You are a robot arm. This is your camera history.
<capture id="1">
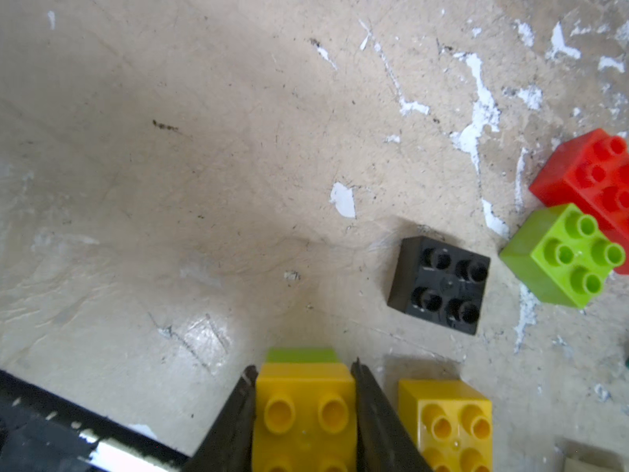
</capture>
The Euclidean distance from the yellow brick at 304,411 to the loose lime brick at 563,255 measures 125 millimetres.
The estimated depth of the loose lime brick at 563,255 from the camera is 117 millimetres.
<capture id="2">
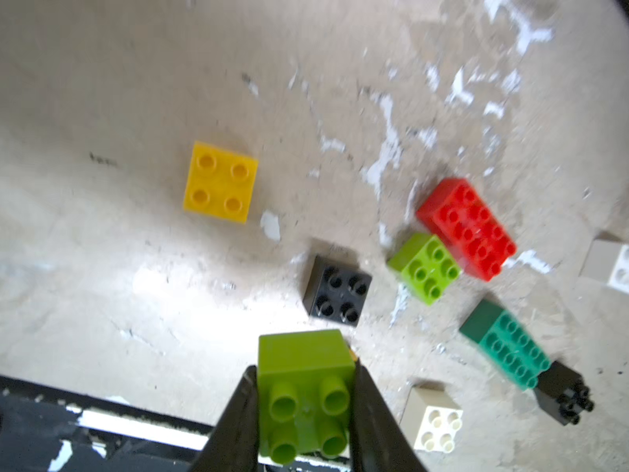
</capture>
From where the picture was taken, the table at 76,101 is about 128 millimetres away.
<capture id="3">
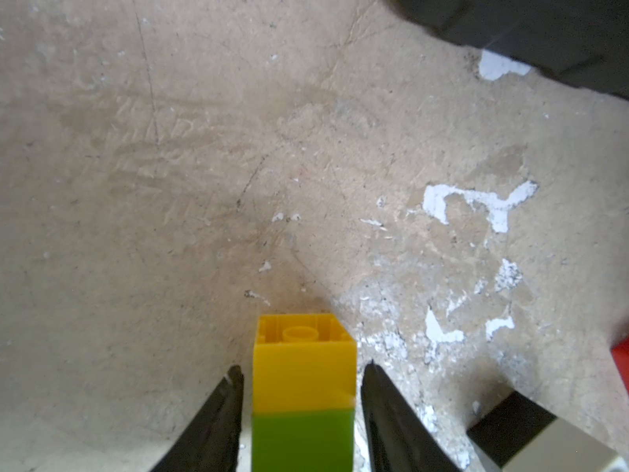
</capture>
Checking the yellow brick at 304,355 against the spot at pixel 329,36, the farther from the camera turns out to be the spot at pixel 329,36.
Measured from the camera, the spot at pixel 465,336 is 125 millimetres away.
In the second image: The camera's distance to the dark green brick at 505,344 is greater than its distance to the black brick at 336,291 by 39 millimetres.
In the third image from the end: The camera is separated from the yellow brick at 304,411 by 78 millimetres.
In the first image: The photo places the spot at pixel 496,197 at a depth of 138 millimetres.
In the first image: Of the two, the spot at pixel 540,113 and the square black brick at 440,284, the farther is the spot at pixel 540,113.
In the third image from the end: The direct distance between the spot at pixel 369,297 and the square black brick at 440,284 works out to 32 millimetres.
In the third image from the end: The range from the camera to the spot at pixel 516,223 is 138 millimetres.
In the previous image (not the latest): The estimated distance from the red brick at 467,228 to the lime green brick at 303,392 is 138 millimetres.
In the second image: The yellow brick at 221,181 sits 130 millimetres from the camera.
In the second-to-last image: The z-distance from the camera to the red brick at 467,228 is 167 millimetres.
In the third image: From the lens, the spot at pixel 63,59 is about 97 millimetres away.
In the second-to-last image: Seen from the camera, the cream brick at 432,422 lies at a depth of 186 millimetres.
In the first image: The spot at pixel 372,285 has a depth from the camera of 128 millimetres.
